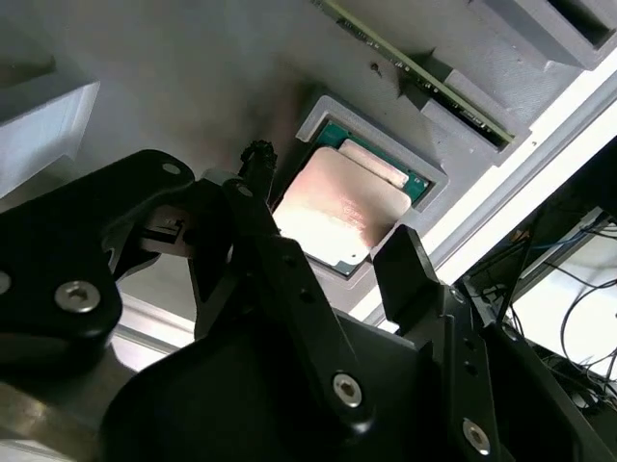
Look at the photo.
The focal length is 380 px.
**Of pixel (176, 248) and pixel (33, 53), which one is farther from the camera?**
pixel (33, 53)

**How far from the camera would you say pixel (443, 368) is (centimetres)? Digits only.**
8.4

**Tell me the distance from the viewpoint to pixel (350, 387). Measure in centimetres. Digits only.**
6.7

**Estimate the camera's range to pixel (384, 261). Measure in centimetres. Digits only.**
15.3

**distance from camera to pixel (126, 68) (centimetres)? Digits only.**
13.1

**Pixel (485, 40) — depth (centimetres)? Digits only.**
12.6

